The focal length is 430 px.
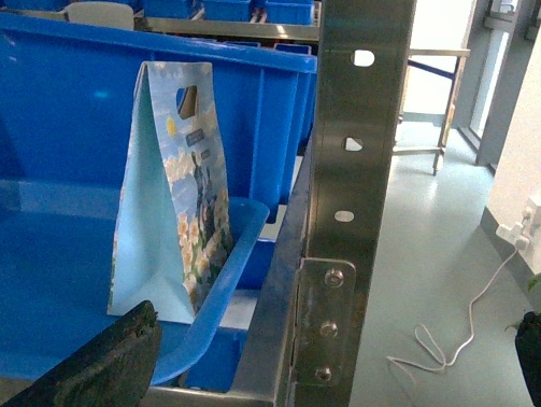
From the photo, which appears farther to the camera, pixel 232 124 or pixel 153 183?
pixel 232 124

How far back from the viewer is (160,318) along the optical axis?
0.914ft

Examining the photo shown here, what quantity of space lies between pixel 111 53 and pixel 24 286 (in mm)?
213

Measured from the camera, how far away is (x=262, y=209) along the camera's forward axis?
15.62 inches

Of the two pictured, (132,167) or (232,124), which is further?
(232,124)

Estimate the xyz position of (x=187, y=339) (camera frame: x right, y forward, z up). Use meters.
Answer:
(-0.043, 0.226, -0.071)

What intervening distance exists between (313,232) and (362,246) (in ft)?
0.12

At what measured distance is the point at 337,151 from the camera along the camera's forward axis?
271mm

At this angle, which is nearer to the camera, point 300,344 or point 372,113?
point 372,113

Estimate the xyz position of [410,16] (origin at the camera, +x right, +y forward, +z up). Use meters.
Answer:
(0.070, 0.215, 0.094)

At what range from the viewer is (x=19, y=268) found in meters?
0.35

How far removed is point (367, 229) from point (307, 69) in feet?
0.55

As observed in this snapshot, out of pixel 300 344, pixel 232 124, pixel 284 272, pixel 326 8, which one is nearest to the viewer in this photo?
pixel 326 8

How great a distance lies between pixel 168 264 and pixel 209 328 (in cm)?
5.9

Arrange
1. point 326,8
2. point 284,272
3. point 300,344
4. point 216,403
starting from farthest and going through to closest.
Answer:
1. point 300,344
2. point 284,272
3. point 326,8
4. point 216,403

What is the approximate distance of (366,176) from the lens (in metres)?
0.27

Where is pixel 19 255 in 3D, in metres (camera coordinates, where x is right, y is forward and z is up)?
(-0.206, 0.367, -0.043)

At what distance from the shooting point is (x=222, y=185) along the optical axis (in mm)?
348

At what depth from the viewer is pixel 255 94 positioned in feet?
1.32

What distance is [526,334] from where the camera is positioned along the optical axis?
0.303 ft

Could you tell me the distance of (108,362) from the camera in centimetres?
7.9

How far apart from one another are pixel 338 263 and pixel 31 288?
8.85 inches

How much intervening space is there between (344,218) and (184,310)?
120mm
